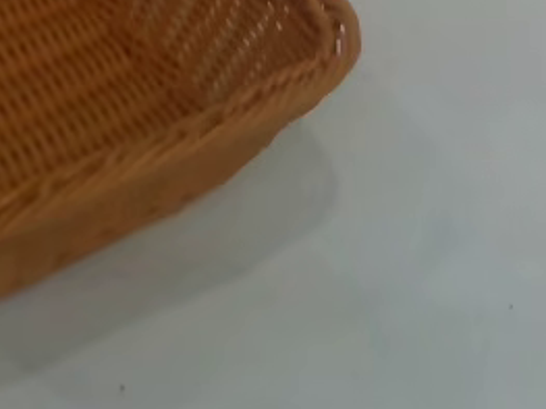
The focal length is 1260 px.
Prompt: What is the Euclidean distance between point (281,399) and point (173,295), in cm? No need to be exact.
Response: I get 6 cm.

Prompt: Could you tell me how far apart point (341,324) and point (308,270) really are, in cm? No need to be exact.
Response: It comes to 3 cm.

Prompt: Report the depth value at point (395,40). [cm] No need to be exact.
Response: 59 cm or so.

